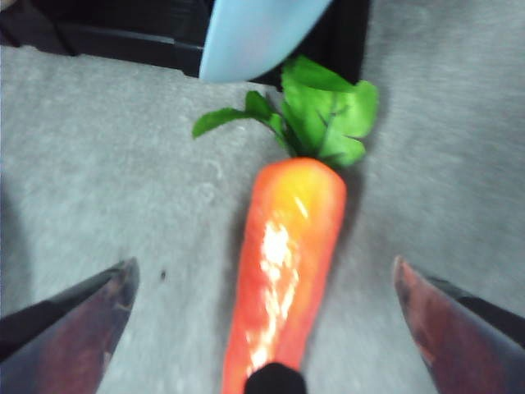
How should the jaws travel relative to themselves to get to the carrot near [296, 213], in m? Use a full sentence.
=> The end effector reaches the carrot near [296, 213] with its fingertips after moving 0.011 m right, 0.015 m up and 0.014 m forward.
